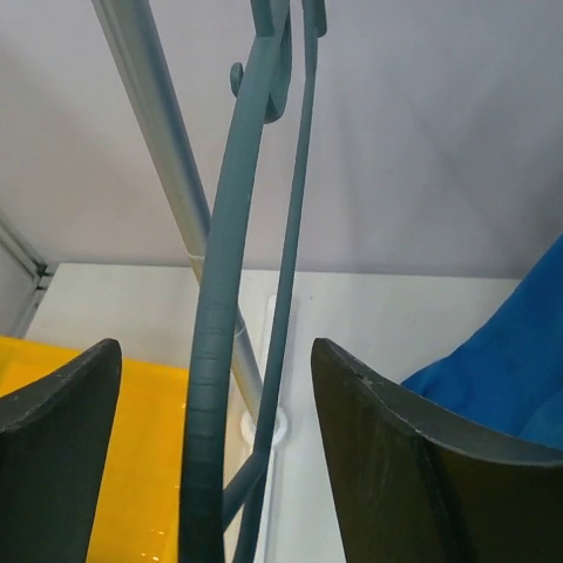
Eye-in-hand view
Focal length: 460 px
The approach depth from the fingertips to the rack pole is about 0.099 m.
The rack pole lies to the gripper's left.
